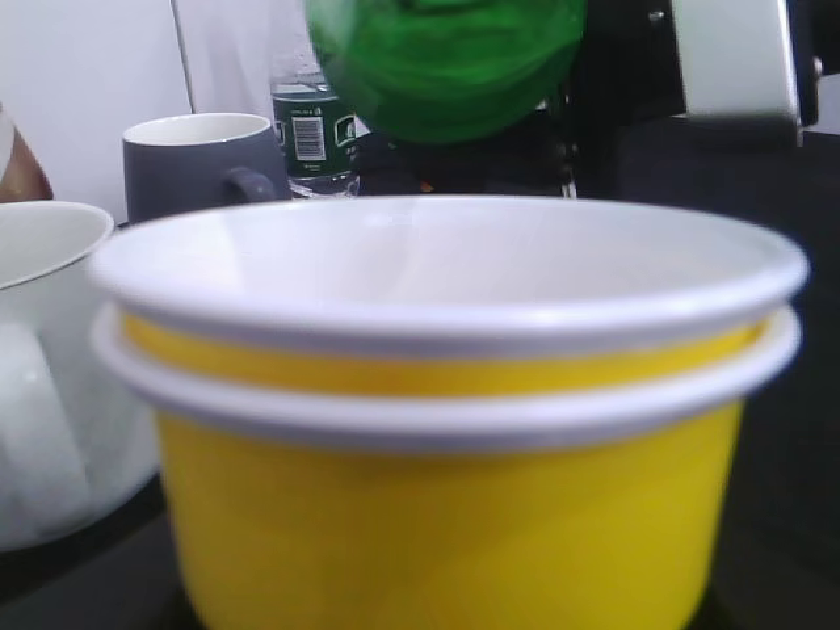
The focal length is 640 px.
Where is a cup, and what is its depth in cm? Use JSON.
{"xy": [193, 160], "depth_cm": 30.0}
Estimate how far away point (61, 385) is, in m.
0.169
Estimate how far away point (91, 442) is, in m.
0.179
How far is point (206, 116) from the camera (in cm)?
35.2
